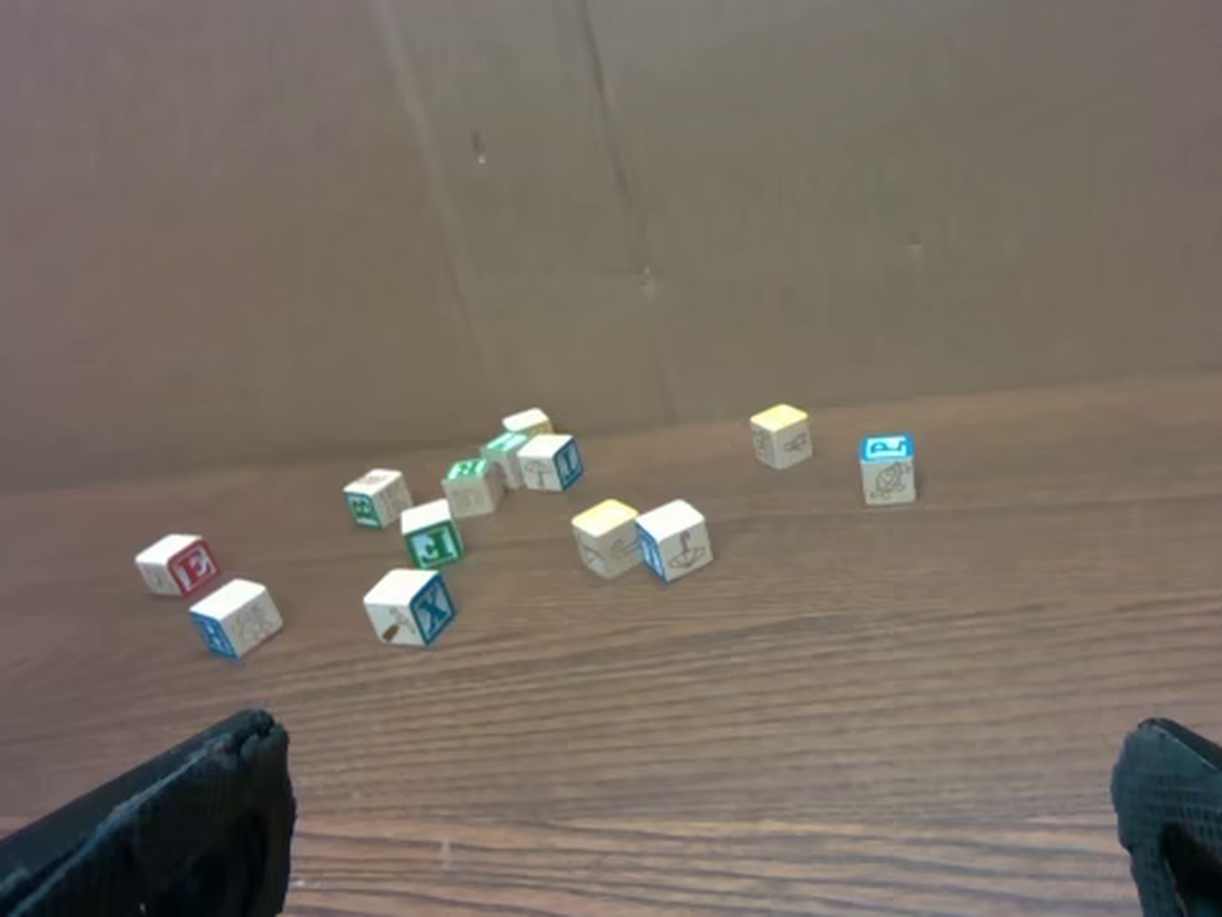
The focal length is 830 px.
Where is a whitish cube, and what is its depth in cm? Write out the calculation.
Location: (675, 551)
Edge pixels: (658, 508), (689, 571)
Span in the image = sqrt((689 - 658)^2 + (571 - 508)^2) = 70 px
Actual span: about 3.9 cm
Depth = focal length * actual span / span in the image = 830 * 3.9 / 70 = 46.2 cm
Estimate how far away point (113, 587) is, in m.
0.573
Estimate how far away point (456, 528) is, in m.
0.514
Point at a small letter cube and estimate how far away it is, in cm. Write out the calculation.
Location: (887, 449)
Edge pixels: (886, 437), (890, 503)
Span in the image = sqrt((890 - 886)^2 + (503 - 437)^2) = 66 px
Actual span: about 3.9 cm
Depth = focal length * actual span / span in the image = 830 * 3.9 / 66 = 49.0 cm
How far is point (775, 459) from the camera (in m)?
0.553
